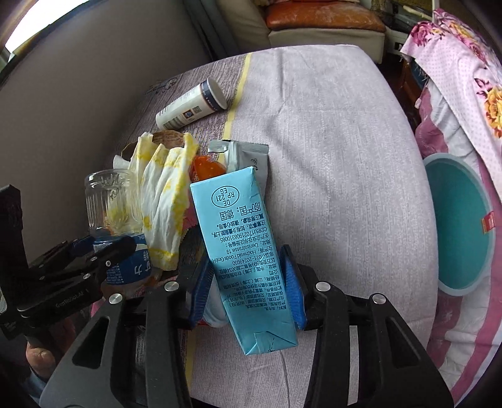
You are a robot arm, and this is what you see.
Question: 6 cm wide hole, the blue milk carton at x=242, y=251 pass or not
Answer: yep

